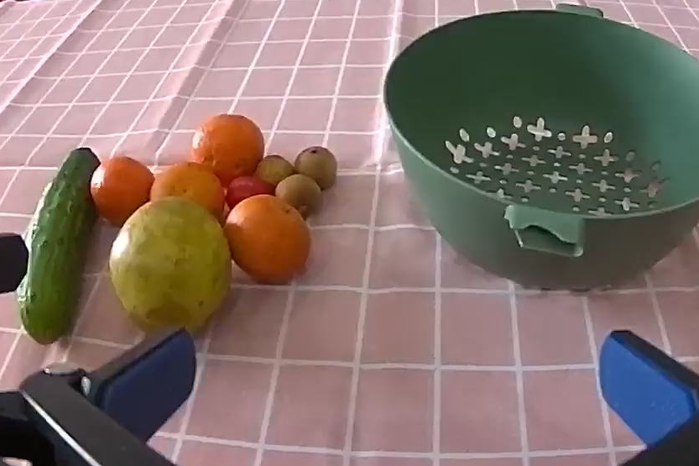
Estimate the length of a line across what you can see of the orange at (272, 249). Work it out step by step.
True size ≈ 4.7 cm
Edges: (254, 195), (283, 282)
Size in pixels = √((283 − 254)² + (282 − 195)²) = 92 px
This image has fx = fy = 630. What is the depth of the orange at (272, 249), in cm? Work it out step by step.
Depth = focal length × true size / size in pixels = 630 × 4.7 / 92 = 32.2 cm
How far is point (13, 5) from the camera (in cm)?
66.7
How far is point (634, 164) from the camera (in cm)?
38.9
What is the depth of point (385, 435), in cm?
26.0
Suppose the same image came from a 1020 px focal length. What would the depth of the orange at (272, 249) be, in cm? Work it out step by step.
Depth = focal length × true size / size in pixels = 1020 × 4.7 / 92 = 52.1 cm
